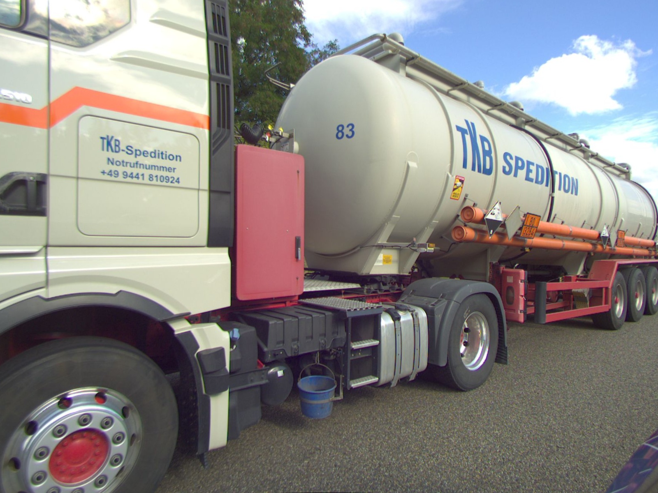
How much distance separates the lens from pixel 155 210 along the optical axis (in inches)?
86.3

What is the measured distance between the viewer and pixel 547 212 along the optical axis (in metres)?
5.93

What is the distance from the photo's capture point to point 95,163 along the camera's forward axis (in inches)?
78.8

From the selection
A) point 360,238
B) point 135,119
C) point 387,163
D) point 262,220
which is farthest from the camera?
point 360,238

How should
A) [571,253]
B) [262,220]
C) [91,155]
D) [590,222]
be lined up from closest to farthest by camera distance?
1. [91,155]
2. [262,220]
3. [590,222]
4. [571,253]

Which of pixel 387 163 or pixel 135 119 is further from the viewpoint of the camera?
pixel 387 163

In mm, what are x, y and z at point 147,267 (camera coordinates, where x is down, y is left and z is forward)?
(106, 953, 2148)

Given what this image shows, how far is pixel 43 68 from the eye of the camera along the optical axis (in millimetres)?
1869

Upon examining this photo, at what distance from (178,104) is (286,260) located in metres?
1.31

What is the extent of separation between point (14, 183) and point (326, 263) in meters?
3.31

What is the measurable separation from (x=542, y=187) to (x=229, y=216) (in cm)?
456

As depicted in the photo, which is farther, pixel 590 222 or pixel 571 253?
pixel 571 253

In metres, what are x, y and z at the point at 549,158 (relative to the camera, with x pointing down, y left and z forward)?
(-1.22, -3.18, 5.88)

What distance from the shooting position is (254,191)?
2911 millimetres

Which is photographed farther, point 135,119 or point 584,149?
point 584,149

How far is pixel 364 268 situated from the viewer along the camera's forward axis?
429 centimetres

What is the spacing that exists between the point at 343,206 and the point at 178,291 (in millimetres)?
1771

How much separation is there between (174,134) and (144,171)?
0.86ft

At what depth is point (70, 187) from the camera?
1923 mm

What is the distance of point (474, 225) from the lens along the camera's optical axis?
496 cm

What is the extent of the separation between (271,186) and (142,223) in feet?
3.49

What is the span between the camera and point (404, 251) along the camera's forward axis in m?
4.66

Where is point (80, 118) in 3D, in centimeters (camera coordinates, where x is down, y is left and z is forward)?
(-59, 119, 195)
